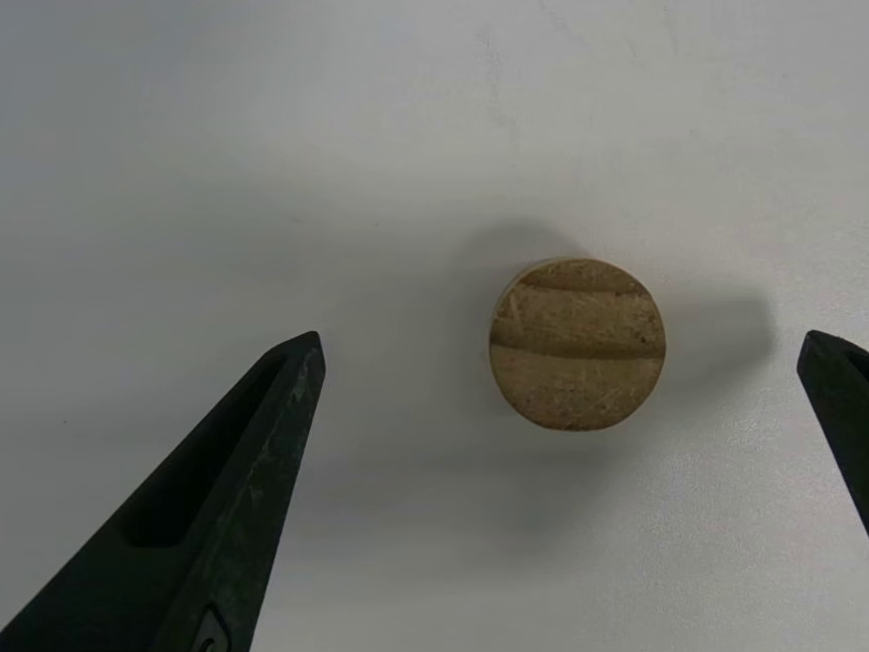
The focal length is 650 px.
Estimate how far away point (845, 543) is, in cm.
15.1
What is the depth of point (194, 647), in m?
0.070
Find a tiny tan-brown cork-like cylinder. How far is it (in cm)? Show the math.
Pixel: (576, 329)
Edge pixels: (491, 344), (664, 344)
Apparent span = 664 − 491 = 173 px
Physical span ≈ 3.2 cm
Depth = focal length × physical span / apparent span = 650 × 3.2 / 173 = 12.0 cm
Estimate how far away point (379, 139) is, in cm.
13.5
